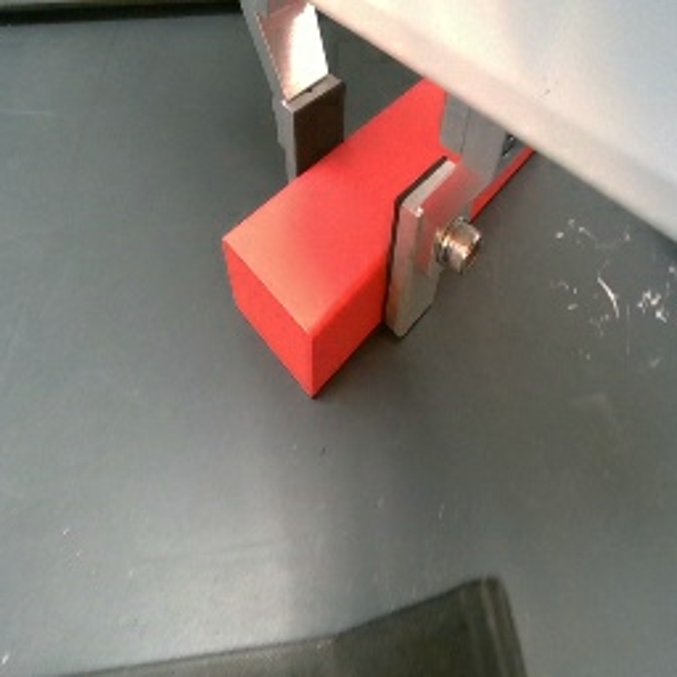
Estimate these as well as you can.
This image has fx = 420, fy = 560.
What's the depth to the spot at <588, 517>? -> 11.3cm
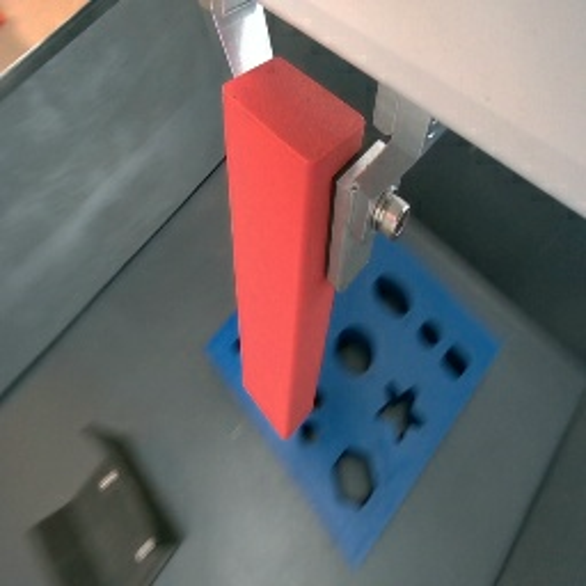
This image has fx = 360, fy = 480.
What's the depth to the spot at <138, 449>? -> 42.8cm
